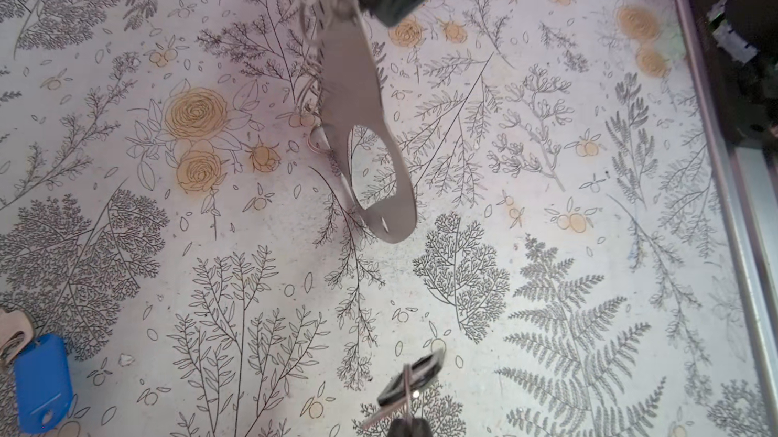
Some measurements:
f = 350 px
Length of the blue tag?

4.7 centimeters

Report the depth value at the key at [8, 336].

18.0 centimeters

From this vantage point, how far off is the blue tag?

17.2 centimeters

